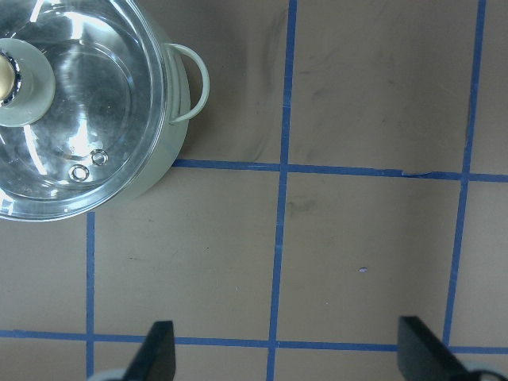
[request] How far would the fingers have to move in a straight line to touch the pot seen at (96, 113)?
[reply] Roughly 28.7 cm
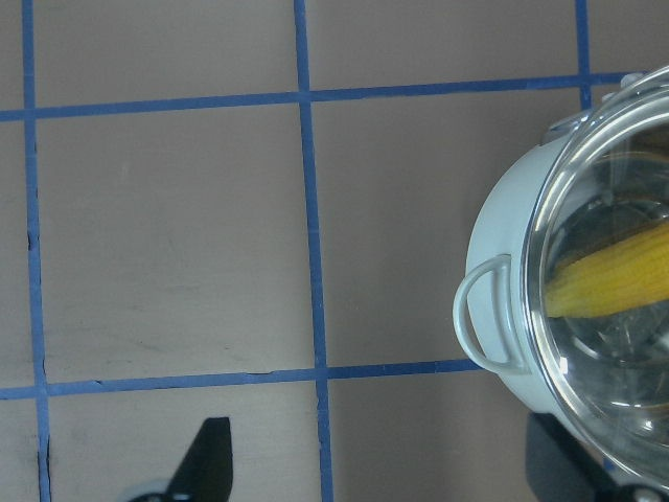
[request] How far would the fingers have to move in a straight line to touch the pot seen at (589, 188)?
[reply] Roughly 28.2 cm
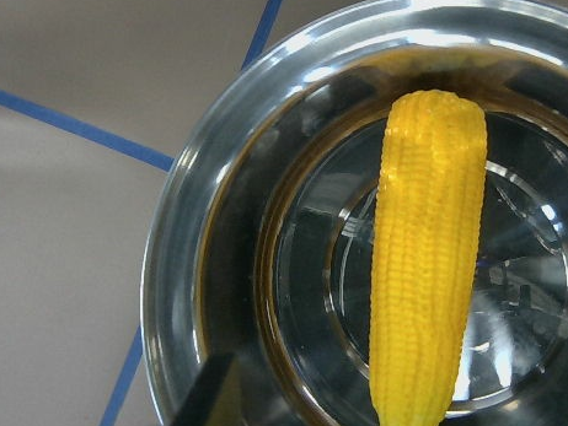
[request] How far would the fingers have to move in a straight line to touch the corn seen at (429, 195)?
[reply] Roughly 10.7 cm
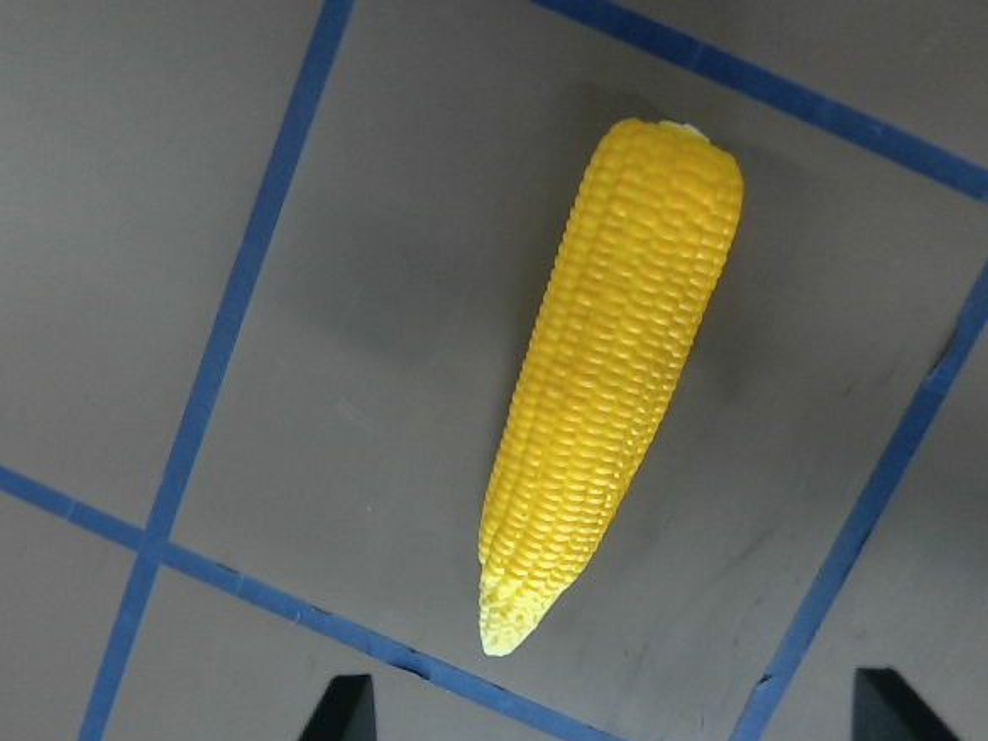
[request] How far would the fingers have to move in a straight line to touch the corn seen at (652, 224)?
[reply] Roughly 12.6 cm
